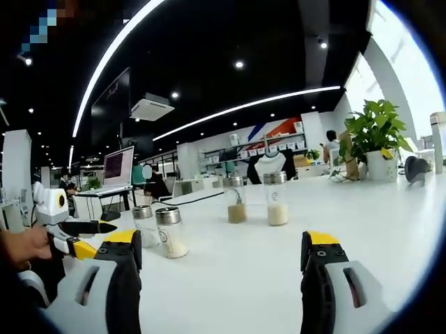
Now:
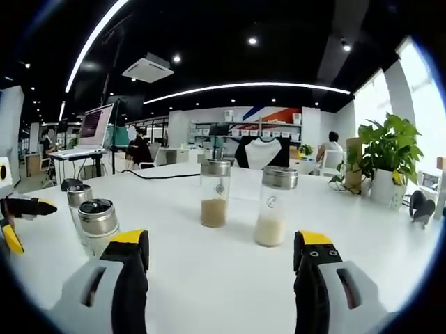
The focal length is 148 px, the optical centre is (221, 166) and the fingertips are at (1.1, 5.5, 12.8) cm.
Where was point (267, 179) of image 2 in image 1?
[267, 181]
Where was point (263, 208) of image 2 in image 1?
[270, 202]
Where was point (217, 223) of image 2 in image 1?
[240, 219]
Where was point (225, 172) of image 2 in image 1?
[240, 183]
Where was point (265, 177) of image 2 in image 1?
[266, 180]
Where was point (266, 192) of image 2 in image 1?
[269, 190]
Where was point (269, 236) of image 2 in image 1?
[277, 218]
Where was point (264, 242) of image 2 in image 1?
[275, 223]
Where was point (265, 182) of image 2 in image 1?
[266, 183]
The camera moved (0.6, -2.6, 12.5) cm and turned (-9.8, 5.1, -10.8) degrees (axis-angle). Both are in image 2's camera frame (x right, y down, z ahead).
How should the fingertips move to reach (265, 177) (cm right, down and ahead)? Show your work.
In image 1: (266, 180)
Lens distortion: small
Without the rotation = (266, 180) rotated by (9.8, -5.1, 10.8) degrees = (251, 161)
Shift in y = 161 − 177 = -16 px
Pixels from centre = 161 − 166 = -5 px
Depth = (focal length × move down − pixels from centre × move ahead) / shift = (148 × (-2.6) − (-5) × 12.5) / (-16) = (-384.8 − (-62.5)) / (-16) = -322.3 / (-16) = 20.1 cm
Right of the camera = (x − centre x) × depth / focal length = (265 − 221) × 20.1 / 148 = 6.0 cm
Down from the camera = (y − centre y) × depth / focal length = (177 − 166) × 20.1 / 148 = 1.5 cm
From the fingertips = (right, down, depth) − fingertips = (6.0, 1.5, 20.1) − (1.1, 5.5, 12.8) = (4.9, -4.0, 7.3) cm
Between the fingers? no
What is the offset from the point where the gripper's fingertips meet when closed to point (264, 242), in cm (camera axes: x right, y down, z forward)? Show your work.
In image 1: (275, 223)
Lens distortion: noticeable, but triangulation still works here
Without the rotation = (275, 223) rotated by (9.8, -5.1, 10.8) degrees = (250, 202)
Shift in y = 202 − 242 = -40 px
Pixels from centre = 202 − 166 = 36 px
Depth = (focal length × move down − pixels from centre × move ahead) / shift = (148 × (-2.6) − 36 × 12.5) / (-40) = (-384.8 − 450) / (-40) = -834.8 / (-40) = 20.9 cm
Right of the camera ≈ 6.9 cm
Down from the camera ≈ 12.3 cm
From the fingertips = (right, down, depth) − fingertips = (6.9, 12.3, 20.9) − (1.1, 5.5, 12.8) = (5.8, 6.8, 8.1) cm
Between the fingers? no
